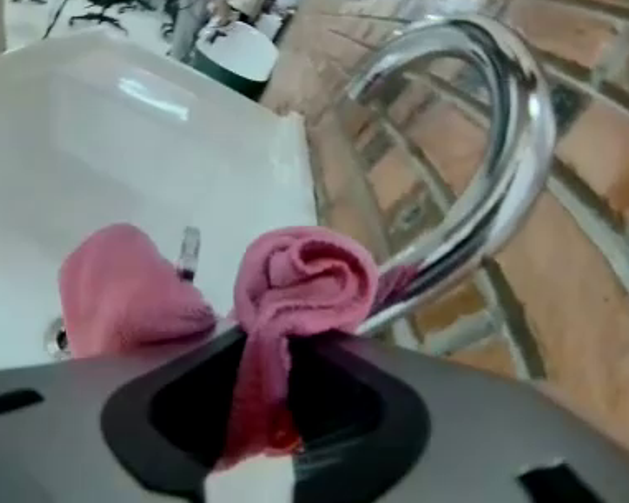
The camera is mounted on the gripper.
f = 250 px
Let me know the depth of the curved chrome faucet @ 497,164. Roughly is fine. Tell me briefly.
Around 71 mm.

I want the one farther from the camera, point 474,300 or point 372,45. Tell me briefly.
I think point 372,45.

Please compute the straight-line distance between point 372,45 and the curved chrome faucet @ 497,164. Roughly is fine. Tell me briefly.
About 417 mm apart.

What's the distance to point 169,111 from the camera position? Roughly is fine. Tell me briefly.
Looks like 326 mm.

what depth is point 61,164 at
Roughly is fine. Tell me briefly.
194 mm from the camera.

